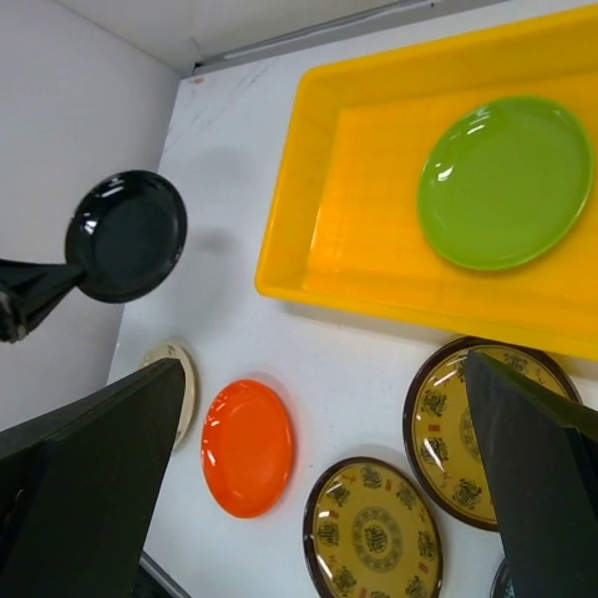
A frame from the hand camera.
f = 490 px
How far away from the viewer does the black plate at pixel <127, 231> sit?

About 0.533 meters.

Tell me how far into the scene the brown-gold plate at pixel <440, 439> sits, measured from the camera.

Maybe 0.419 meters.

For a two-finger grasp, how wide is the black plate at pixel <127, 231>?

Close to 0.133 meters.

